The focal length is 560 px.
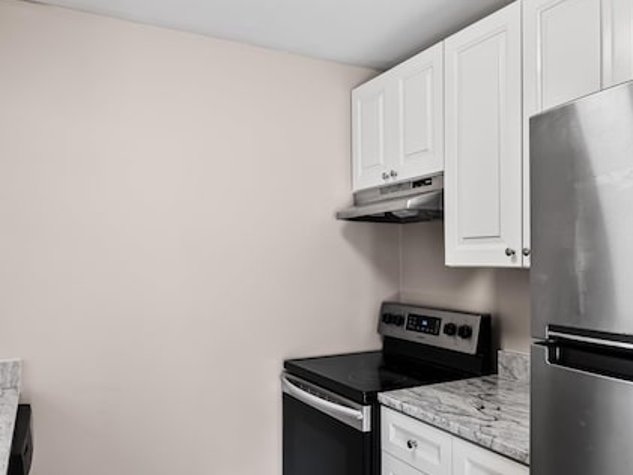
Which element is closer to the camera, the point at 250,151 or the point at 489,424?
the point at 489,424

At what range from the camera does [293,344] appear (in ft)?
8.61

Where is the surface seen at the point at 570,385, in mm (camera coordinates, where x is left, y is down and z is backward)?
(-484, 282, -1013)

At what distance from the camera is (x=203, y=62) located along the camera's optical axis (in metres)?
2.50

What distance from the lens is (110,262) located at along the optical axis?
2.31 meters

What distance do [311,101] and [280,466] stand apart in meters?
1.71

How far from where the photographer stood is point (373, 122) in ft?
8.47

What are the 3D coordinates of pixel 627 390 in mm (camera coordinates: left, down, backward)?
(-528, 259, -894)

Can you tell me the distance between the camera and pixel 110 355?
229cm

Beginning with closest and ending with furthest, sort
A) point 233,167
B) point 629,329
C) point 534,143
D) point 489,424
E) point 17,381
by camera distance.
point 629,329 → point 534,143 → point 489,424 → point 17,381 → point 233,167

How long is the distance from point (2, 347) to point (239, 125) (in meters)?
1.27

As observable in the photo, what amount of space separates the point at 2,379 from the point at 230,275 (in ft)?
3.00

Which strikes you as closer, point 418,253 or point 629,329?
point 629,329

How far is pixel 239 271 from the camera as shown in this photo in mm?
2527

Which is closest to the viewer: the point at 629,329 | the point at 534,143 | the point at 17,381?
the point at 629,329

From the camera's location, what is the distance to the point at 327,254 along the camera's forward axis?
8.92 ft

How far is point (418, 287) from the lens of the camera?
2769 millimetres

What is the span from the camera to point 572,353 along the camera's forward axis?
106cm

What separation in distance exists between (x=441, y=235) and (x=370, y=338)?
64 centimetres

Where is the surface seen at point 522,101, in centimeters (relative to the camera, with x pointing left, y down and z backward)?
(-64, -42, -172)

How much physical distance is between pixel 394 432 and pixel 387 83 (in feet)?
4.81

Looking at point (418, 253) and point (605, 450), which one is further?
point (418, 253)

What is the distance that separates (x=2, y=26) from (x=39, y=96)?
0.86 ft
